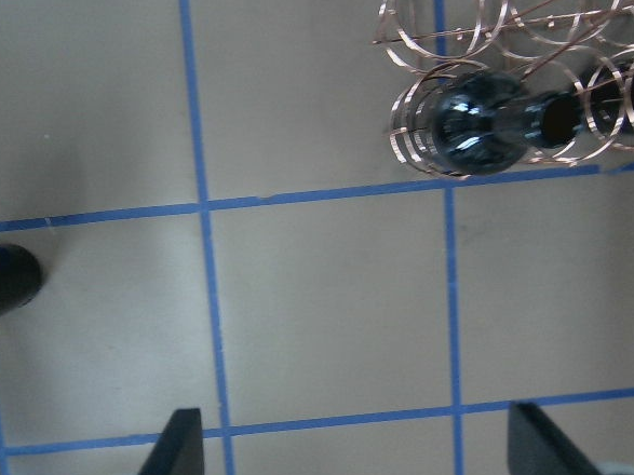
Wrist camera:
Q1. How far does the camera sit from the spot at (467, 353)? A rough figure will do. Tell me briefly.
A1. 523mm, roughly.

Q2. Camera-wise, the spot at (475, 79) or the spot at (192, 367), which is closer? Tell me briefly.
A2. I'd say the spot at (475, 79).

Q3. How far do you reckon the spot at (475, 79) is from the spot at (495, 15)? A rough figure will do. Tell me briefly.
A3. Roughly 190mm.

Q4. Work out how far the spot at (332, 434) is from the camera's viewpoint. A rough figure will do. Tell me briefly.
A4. 533mm or so.

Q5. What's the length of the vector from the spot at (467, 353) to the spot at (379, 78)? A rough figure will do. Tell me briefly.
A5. About 295mm.

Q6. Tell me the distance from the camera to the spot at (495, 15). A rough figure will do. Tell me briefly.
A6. 472mm.

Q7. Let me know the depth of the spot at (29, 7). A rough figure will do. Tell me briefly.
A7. 465mm.

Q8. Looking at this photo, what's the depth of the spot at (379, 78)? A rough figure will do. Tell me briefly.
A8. Looks like 480mm.

